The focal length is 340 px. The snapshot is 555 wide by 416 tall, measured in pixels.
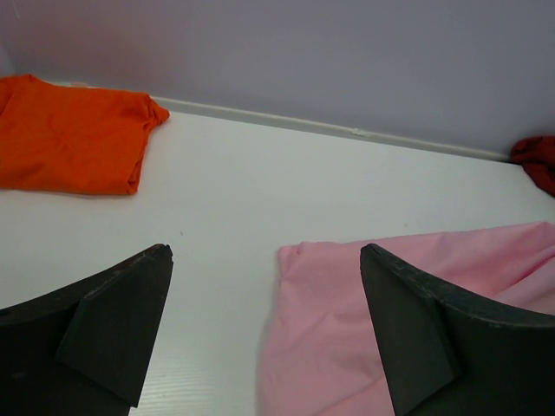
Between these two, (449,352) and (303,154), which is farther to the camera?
(303,154)

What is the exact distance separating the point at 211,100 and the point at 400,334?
601 mm

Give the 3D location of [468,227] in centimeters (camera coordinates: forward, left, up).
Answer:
(60.4, -33.9, -2.6)

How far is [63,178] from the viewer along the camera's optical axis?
441mm

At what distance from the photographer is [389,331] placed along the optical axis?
114 mm

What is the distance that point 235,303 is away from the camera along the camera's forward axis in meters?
0.430

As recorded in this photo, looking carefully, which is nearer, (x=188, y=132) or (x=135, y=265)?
(x=135, y=265)

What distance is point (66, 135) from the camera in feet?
1.584

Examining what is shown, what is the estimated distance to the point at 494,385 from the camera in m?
0.062

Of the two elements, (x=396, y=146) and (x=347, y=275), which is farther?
(x=396, y=146)

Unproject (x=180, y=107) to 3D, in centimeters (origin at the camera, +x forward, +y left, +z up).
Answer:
(61.4, 18.0, 19.1)

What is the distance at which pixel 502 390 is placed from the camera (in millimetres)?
61

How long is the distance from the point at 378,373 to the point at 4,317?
0.407 m

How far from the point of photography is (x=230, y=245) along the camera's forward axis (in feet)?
1.557

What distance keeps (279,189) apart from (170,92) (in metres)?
0.272

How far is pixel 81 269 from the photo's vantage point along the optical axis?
409 millimetres

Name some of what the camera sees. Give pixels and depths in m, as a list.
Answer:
- orange t-shirt (69, 134): 0.485 m
- pink t-shirt (347, 321): 0.436 m

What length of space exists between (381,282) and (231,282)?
0.345 metres
